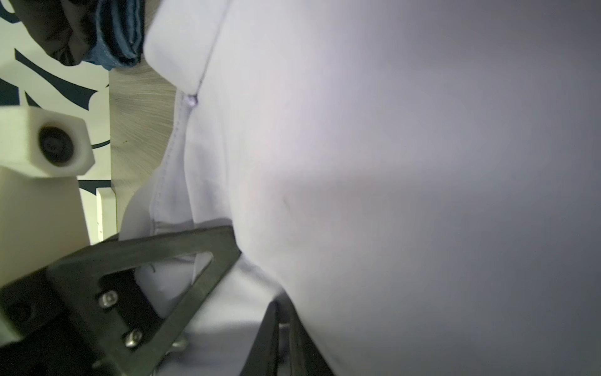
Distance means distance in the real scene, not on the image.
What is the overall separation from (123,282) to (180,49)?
0.333 feet

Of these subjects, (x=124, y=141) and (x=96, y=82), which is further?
(x=96, y=82)

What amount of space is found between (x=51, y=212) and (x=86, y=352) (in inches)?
2.40

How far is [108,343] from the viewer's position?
0.092 meters

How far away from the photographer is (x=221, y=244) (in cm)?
11.0

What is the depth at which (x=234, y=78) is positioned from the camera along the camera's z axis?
0.260ft

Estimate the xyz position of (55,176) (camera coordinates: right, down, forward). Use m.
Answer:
(-0.108, -0.006, 0.097)

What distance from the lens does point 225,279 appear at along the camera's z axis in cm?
11.9

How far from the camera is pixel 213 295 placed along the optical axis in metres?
0.120

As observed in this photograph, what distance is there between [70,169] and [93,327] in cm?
6.9

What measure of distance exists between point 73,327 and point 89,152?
0.076 m

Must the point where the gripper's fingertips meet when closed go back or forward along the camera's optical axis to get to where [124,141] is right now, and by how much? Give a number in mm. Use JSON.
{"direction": "forward", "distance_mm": 266}

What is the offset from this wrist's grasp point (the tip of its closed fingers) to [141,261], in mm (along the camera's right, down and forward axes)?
(-69, -20, 2)

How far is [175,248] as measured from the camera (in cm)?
10.4

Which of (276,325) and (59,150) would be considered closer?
(276,325)

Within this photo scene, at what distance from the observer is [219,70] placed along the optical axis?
0.274 ft

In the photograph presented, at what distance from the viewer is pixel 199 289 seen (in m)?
0.109

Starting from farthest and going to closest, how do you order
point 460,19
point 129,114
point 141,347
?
point 129,114 > point 141,347 > point 460,19

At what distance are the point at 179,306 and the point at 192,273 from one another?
0.050 ft

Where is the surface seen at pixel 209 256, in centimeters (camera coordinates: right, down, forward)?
(-4.2, 3.3, 11.0)

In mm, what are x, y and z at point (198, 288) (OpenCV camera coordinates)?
(-47, 48, 109)

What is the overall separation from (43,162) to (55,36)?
11.55 inches

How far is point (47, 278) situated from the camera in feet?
0.284

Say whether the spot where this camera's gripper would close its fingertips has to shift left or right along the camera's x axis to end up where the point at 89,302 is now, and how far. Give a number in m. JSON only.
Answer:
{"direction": "left", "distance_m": 0.086}

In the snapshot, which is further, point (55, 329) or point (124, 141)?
point (124, 141)

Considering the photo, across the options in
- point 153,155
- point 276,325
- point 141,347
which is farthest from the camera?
point 153,155

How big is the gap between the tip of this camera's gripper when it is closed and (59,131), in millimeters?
133
